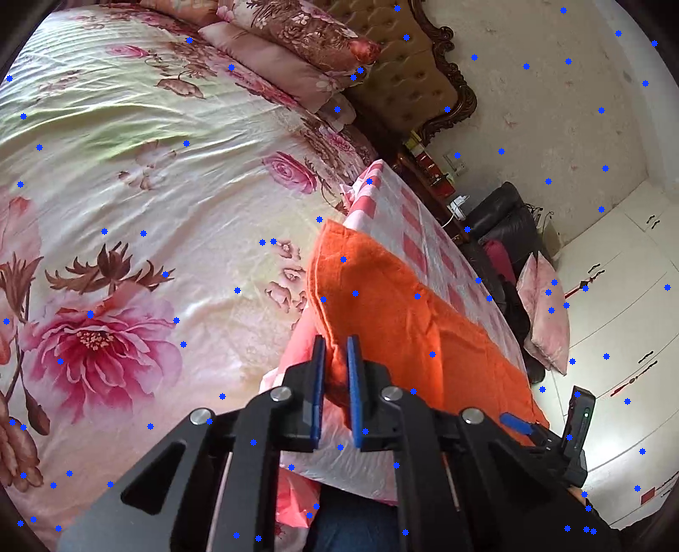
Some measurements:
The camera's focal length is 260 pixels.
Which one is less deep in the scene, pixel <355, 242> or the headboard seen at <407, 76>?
pixel <355, 242>
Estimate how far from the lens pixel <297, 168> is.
approximately 51.6 centimetres
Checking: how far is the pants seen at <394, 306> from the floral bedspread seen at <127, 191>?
approximately 31.4 centimetres
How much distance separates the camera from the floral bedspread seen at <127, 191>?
approximately 21.5 centimetres
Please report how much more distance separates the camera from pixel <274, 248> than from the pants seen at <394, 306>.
approximately 13.9 centimetres
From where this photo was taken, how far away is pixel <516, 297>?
approximately 105.1 centimetres
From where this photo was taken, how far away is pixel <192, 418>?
approximately 6.3 centimetres
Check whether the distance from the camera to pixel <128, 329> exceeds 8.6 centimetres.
yes
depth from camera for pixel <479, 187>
approximately 144.0 centimetres
